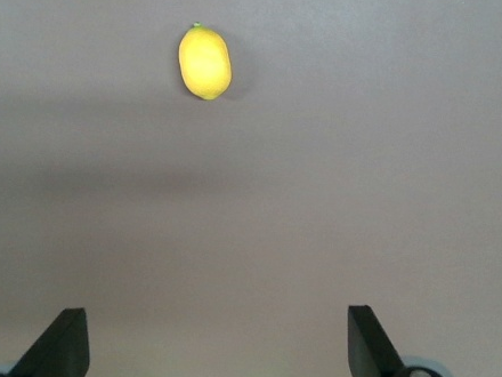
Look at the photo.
The up/down offset of the lemon @ (203, 49) from the tool axis, in the gripper's frame, is 0.136 meters up.
In the photo, the lemon @ (203, 49) is found to the left of the gripper.
The distance between the lens and the lemon @ (203, 49) is 0.513 meters.
